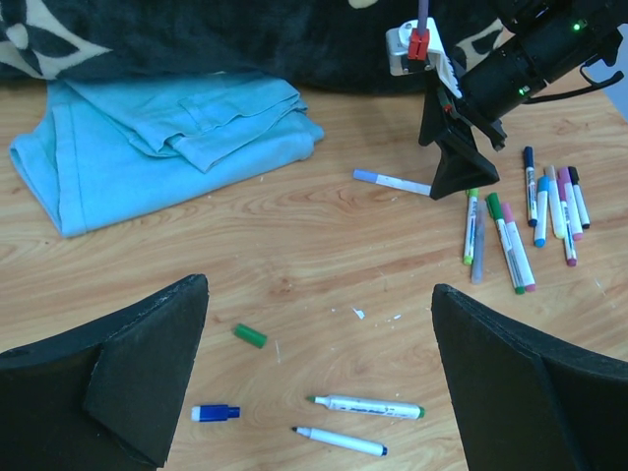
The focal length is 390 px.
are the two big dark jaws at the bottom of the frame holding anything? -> no, nothing between them
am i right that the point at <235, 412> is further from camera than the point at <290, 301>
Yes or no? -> no
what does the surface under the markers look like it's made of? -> wood or wood-look laminate
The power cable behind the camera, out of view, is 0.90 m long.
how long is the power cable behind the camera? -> 0.90 m
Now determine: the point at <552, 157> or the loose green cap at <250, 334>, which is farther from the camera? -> the point at <552, 157>
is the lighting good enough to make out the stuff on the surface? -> Yes, it's lit fairly evenly and the objects are easy to make out.
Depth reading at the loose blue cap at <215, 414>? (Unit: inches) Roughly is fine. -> approximately 13 inches
